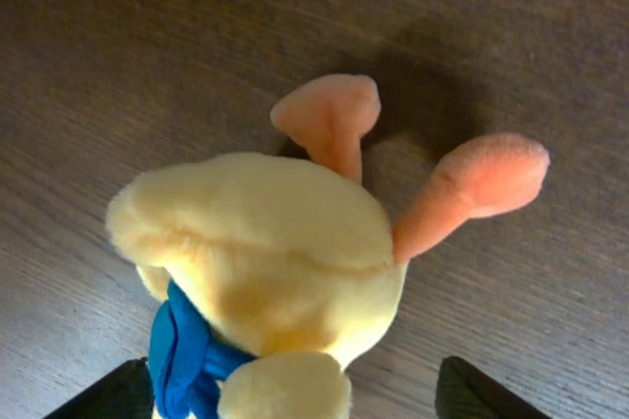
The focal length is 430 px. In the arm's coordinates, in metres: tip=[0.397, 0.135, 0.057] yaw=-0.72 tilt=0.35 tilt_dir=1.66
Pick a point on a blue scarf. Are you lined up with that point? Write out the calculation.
Blue scarf: at (185, 363)
Going straight down, the gripper lands at: (295, 382)
Offset right in the picture ≈ -0.032 m
Offset up in the picture ≈ -0.004 m
Picture right, in the arm's axes = (cos(yaw), sin(yaw)) = (cos(-0.72), sin(-0.72)) = (0.752, -0.659)
Picture up, in the arm's axes = (-sin(yaw), cos(yaw)) = (0.659, 0.752)
Move = offset right × picture right + offset up × picture up = -0.032 × (0.752, -0.659) + (-0.004) × (0.659, 0.752) = (-0.027, 0.018) m
Goal = tip + move = (0.397, 0.135) + (-0.027, 0.018) = (0.370, 0.153) m
Distance to move = √((-0.027)² + 0.018²) = 0.032 m
Lined up (within 0.02 m)? 0.032 ≥ 0.02, so no
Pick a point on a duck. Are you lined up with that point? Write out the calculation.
Duck: at (270, 276)
Going straight down, the gripper lands at: (295, 382)
Offset right in the picture ≈ -0.008 m
Offset up in the picture ≈ 0.022 m
Picture right, in the arm's axes = (cos(yaw), sin(yaw)) = (cos(-0.72), sin(-0.72)) = (0.752, -0.659)
Picture up, in the arm's axes = (-sin(yaw), cos(yaw)) = (0.659, 0.752)
Move = offset right × picture right + offset up × picture up = -0.008 × (0.752, -0.659) + 0.022 × (0.659, 0.752) = (0.008, 0.022) m
Goal = tip + move = (0.397, 0.135) + (0.008, 0.022) = (0.405, 0.157) m
Distance to move = √(0.008² + 0.022²) = 0.023 m
Lined up (within 0.02 m)? 0.023 ≥ 0.02, so no
